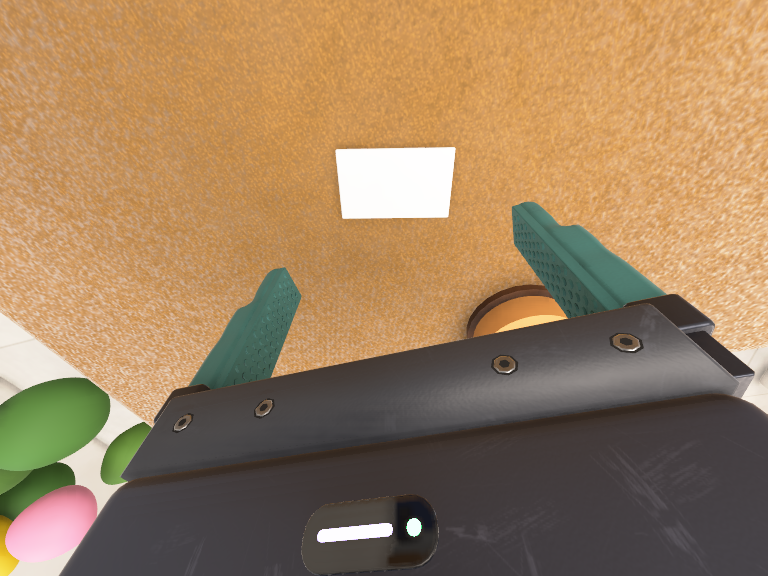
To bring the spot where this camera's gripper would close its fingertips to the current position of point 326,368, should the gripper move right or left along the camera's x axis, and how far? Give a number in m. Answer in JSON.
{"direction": "left", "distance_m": 0.019}

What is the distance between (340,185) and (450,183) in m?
0.09

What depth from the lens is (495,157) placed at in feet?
0.77

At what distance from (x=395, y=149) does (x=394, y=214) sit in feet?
0.17

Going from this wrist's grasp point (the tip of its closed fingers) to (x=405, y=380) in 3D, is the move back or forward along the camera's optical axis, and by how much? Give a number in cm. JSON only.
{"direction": "back", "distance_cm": 9.1}

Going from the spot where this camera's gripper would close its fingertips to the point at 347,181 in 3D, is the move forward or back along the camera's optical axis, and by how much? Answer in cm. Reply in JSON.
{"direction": "forward", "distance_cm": 9.1}

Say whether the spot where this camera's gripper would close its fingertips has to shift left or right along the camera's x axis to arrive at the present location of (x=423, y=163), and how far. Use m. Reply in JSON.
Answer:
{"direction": "right", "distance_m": 0.024}

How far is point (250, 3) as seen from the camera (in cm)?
18.5

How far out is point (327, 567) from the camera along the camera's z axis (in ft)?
0.13

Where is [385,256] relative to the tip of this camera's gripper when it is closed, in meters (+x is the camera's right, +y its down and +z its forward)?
(-0.005, -0.013, 0.133)

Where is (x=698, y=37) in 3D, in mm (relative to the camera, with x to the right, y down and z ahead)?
(196, -156, 191)

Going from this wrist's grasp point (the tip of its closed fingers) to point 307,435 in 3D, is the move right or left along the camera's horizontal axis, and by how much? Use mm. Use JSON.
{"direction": "left", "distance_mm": 20}

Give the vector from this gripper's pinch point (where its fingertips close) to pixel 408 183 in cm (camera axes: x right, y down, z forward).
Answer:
(1.3, -6.6, 9.1)

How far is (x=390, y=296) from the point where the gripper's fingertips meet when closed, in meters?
0.16

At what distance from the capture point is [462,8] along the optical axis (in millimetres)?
185

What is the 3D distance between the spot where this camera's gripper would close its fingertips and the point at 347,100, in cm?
13.3

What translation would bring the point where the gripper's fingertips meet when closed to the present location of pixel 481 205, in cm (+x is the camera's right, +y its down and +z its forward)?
(7.5, -5.2, 10.3)

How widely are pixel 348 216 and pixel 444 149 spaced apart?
9.2 cm

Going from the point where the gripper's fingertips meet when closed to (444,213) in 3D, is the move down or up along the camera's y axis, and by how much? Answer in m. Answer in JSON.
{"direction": "up", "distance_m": 0.046}

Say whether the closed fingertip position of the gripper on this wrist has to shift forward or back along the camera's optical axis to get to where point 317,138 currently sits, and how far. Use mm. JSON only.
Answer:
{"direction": "forward", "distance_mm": 76}
